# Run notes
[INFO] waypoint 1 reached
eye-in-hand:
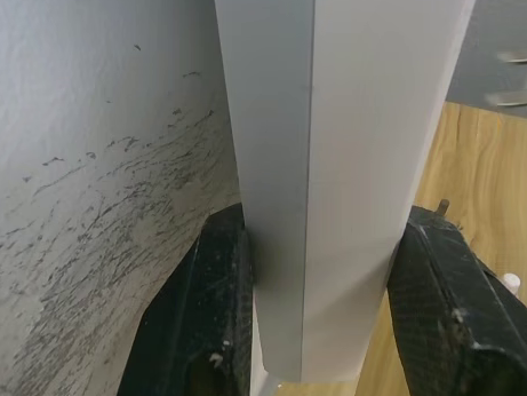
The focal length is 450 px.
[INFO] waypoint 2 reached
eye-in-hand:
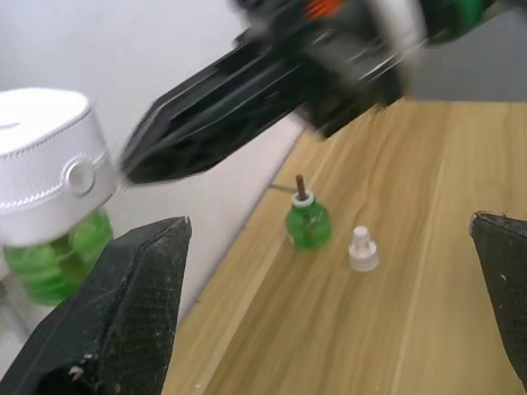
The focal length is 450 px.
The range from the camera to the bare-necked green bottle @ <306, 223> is forty-five centimetres.
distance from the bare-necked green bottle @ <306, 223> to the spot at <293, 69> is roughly thirty centimetres
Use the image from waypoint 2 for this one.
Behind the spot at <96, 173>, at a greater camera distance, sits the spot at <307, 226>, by twenty-six centimetres.
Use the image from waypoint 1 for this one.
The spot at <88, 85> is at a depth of seven centimetres.
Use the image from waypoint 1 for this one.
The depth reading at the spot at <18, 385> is nine centimetres.
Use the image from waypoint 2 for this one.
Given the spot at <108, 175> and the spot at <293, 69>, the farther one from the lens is the spot at <108, 175>.
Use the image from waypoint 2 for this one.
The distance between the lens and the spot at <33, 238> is eighteen centimetres.
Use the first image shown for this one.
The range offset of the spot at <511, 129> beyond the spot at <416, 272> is forty-eight centimetres.
